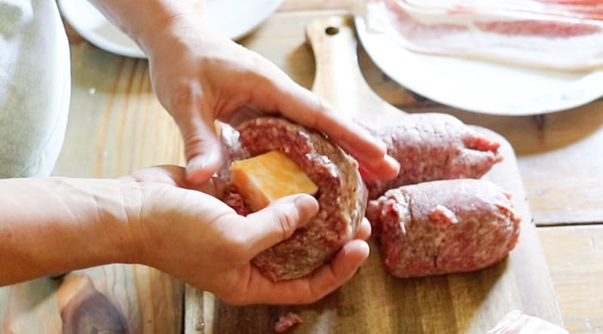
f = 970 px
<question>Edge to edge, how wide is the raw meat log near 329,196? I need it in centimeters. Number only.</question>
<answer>8.3</answer>
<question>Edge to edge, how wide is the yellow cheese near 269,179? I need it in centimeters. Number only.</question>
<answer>3.2</answer>
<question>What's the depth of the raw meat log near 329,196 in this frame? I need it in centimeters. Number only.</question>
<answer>58.1</answer>
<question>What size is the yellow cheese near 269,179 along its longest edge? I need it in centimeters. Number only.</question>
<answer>5.0</answer>
